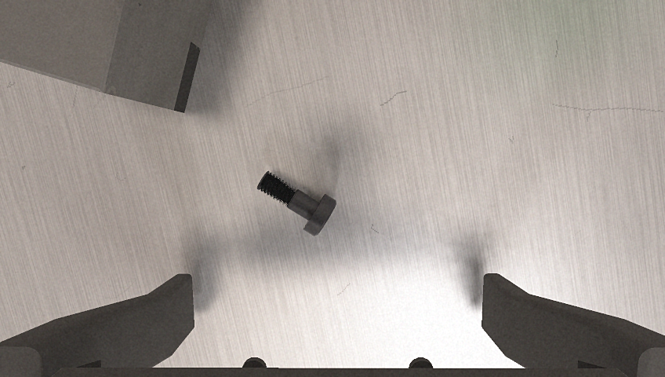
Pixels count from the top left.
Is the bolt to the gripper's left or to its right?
left
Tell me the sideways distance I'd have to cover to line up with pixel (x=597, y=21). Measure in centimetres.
right: 9.3 centimetres
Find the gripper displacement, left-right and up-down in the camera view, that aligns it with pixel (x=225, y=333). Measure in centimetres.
left: 4.4 centimetres, down: 1.6 centimetres
